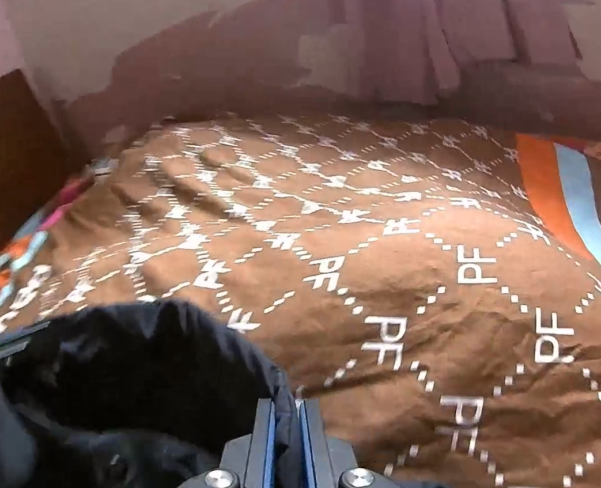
How far is the spot at 241,18 from me, looking through this camera?
1. 5.7 inches
2. 9.8 inches
3. 16.6 inches
4. 28.2 inches
Answer: 4
Say the depth of the spot at 442,389.
1. 6.8 inches
2. 14.0 inches
3. 28.7 inches
Answer: 1
Okay, the spot at 36,250 versus the spot at 248,304: which one's closer to the camera?
1. the spot at 248,304
2. the spot at 36,250
Answer: 1
Is it the spot at 305,60 or the spot at 414,367 that's farther from the camera?
1. the spot at 305,60
2. the spot at 414,367
Answer: 1
Find out if the spot at 18,211 is farther than 10 inches from the camera
1. No
2. Yes
Answer: 2
